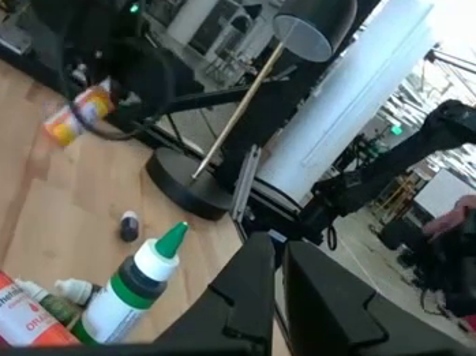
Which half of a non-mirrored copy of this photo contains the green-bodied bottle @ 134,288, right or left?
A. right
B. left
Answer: B.
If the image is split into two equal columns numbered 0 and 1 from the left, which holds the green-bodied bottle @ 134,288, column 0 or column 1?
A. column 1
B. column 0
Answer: B.
